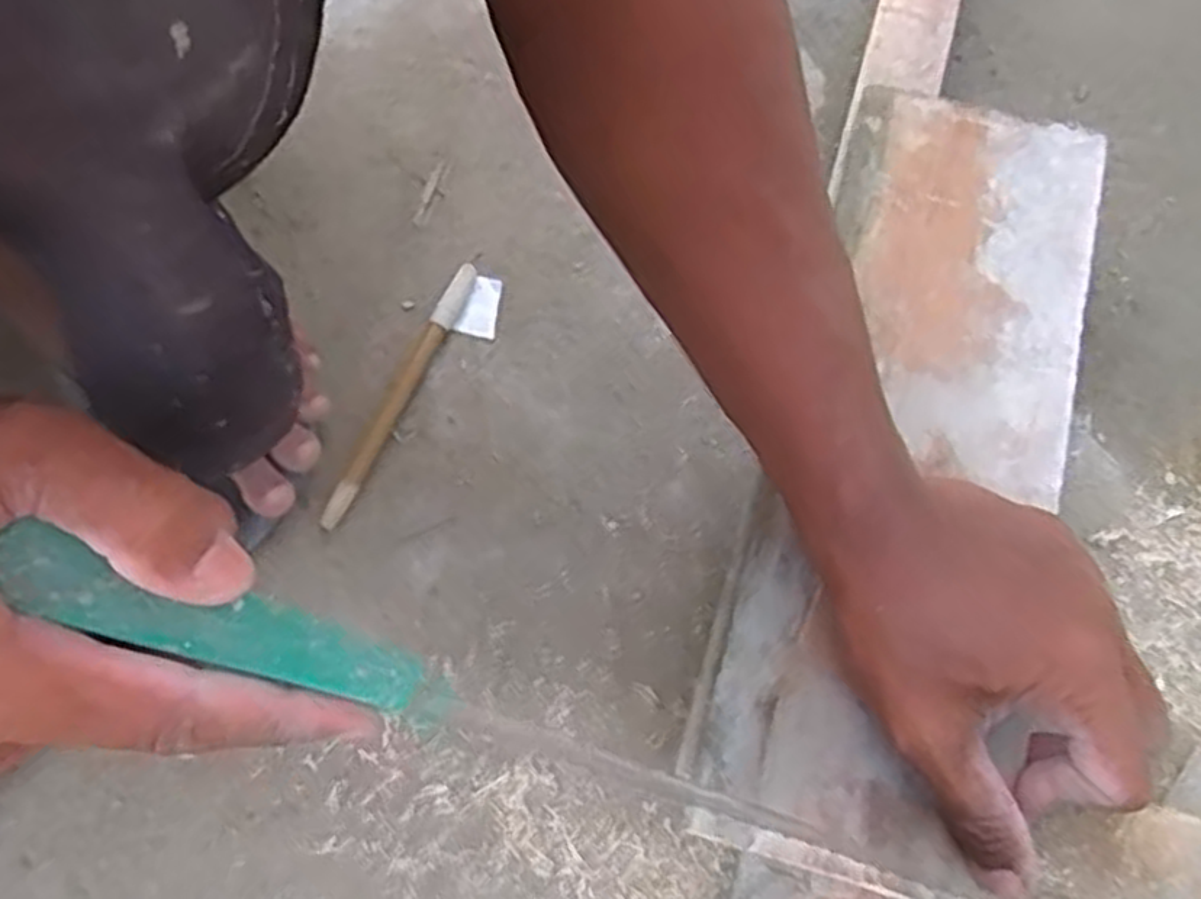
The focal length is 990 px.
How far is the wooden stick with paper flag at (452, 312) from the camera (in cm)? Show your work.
Opposite edges: (480, 275), (330, 531)
Physical size ≈ 14.0 cm
Apparent size = √((480 − 330)² + (531 − 275)²) = 297 px
Distance = focal length × physical size ÷ apparent size = 990 × 14.0 ÷ 297 = 46.7 cm
